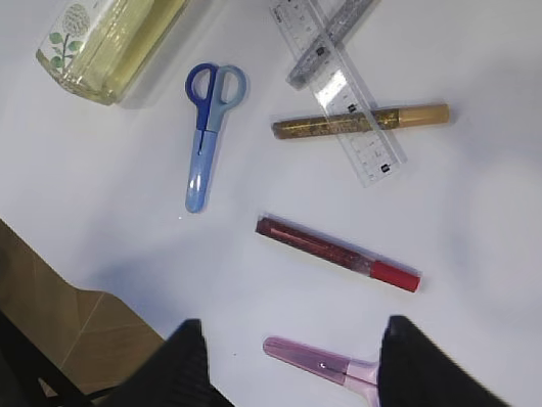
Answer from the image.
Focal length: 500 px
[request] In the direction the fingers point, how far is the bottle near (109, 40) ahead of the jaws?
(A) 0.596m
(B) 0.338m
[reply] B
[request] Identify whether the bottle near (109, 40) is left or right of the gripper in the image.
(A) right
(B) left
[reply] B
